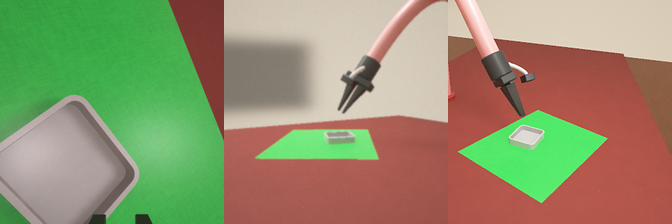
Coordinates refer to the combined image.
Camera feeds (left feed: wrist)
Given the spot at (127, 18) and the spot at (74, 126), return the one closer to the camera.
Answer: The spot at (74, 126)
Please tell me the depth of the tray at pixel (62, 171) as seen from the camera.
Answer: 0.186 m
The spot at (109, 42) is how far from the camera?
Answer: 0.233 m
Can you tell how far the spot at (28, 144) is from the camera?
Answer: 0.178 m
Compare the depth of the spot at (218, 187) and the spot at (47, 133). Which is farther?
Answer: The spot at (218, 187)
